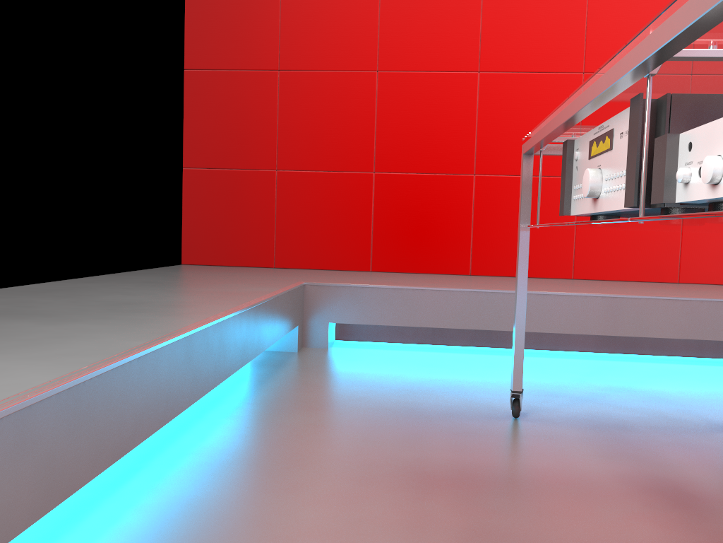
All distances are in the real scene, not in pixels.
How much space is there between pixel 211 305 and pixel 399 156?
5.74 feet

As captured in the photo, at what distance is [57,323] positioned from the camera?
4.13ft

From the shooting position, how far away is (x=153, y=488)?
108 cm

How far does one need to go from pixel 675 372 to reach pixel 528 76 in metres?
1.59

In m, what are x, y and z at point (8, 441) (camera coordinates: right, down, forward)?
(-0.38, 0.18, 0.68)

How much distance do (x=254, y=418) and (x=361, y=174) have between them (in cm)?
187

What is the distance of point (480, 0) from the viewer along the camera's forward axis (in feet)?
10.0

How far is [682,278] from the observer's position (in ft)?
9.97

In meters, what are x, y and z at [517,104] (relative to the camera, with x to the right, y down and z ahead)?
(0.76, -0.81, 3.06)

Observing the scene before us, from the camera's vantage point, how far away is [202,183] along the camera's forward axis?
3.24 meters

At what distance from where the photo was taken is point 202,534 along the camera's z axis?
0.92 m

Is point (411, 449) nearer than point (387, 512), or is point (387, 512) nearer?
point (387, 512)

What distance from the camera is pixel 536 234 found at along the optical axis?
309cm

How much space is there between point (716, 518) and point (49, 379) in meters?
1.05

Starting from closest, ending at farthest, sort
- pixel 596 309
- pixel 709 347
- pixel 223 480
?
pixel 223 480 < pixel 596 309 < pixel 709 347

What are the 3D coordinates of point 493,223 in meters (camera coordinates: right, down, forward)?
(0.65, -0.24, 3.11)

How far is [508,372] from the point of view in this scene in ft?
6.87

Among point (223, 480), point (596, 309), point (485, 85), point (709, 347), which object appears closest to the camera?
point (223, 480)

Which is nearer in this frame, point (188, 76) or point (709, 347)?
point (709, 347)

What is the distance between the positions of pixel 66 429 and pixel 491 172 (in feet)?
8.55

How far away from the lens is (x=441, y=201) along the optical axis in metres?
3.13

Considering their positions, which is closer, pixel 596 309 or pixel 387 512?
pixel 387 512

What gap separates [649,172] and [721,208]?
0.16 m
